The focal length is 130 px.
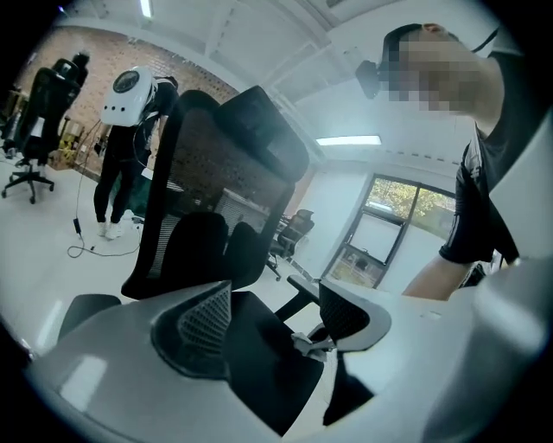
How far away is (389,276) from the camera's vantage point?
173.4 cm

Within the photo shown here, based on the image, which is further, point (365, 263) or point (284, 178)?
point (365, 263)

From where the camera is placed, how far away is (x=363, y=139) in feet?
5.163

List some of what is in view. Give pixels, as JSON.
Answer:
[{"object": "cloth", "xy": [309, 343]}]

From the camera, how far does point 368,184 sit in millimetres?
2378

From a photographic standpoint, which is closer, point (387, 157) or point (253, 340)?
point (253, 340)

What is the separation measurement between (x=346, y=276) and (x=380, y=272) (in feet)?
2.151

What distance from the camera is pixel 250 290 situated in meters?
1.368

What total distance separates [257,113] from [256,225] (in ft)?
1.160

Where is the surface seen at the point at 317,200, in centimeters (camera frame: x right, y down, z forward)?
(94.8, -45.3, 295.6)

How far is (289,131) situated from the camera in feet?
1.303

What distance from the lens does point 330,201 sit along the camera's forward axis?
2.699 meters

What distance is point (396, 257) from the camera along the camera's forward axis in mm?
1749

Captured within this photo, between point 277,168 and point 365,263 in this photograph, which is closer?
point 277,168

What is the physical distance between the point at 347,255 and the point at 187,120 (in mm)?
2914

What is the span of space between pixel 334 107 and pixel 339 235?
7.457 ft

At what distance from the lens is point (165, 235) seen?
247mm

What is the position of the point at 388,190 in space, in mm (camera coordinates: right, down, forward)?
(2255, -585, 2142)
